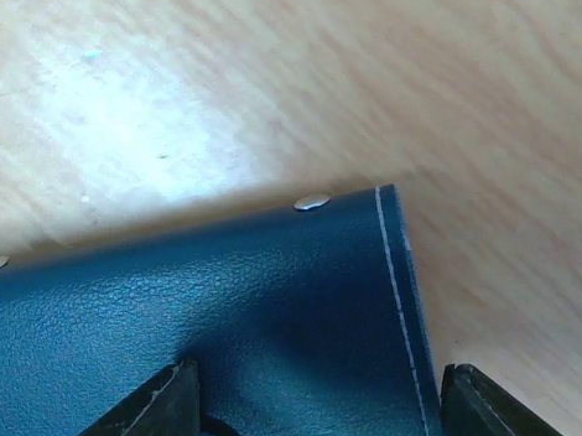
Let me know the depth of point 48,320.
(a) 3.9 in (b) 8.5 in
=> a
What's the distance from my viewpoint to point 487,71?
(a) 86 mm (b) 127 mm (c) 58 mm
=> a
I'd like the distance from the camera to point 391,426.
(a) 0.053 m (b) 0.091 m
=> b
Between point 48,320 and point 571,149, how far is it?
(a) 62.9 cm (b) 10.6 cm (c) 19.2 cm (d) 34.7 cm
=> b
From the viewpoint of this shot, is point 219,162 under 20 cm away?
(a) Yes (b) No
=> a
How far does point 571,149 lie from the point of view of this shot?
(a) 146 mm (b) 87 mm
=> b
